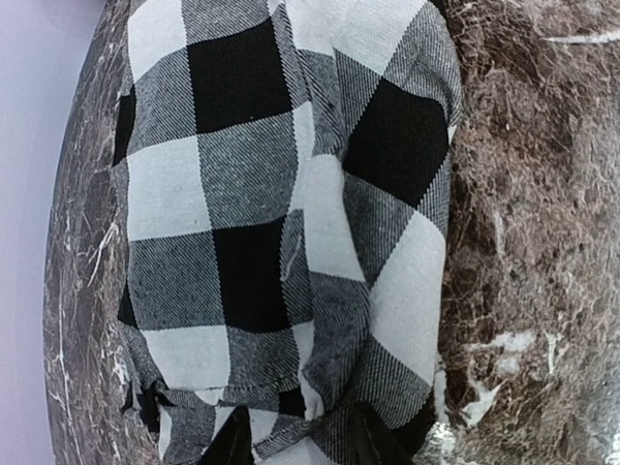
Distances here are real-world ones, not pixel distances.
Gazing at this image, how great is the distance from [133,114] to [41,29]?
1.501ft

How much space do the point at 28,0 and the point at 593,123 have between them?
0.634 meters

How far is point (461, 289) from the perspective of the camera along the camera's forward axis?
0.417 ft

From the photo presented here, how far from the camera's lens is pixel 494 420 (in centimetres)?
11.2

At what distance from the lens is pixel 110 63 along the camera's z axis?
33.3 centimetres

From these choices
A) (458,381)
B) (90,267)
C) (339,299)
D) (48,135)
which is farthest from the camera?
(48,135)

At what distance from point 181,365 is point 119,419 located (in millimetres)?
203

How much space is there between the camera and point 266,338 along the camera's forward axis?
11.2 cm

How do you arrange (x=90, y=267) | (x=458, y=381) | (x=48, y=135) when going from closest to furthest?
1. (x=458, y=381)
2. (x=90, y=267)
3. (x=48, y=135)

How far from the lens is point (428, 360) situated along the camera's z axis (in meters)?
0.094

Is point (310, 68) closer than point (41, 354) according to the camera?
Yes

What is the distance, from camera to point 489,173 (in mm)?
125

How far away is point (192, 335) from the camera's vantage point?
0.401 ft

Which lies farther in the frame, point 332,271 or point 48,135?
point 48,135

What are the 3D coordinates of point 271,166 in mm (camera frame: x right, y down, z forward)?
(-13, -21, 114)

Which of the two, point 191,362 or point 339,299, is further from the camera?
point 191,362

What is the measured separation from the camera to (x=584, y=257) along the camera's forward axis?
103 mm

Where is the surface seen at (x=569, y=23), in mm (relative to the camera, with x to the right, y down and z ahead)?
(114, -90, 106)

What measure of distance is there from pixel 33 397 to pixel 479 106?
616mm

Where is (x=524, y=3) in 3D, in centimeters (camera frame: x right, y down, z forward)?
(9.9, -10.3, 11.7)

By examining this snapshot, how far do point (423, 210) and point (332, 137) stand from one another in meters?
0.034

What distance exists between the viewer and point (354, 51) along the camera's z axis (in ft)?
0.353

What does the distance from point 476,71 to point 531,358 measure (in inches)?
4.60
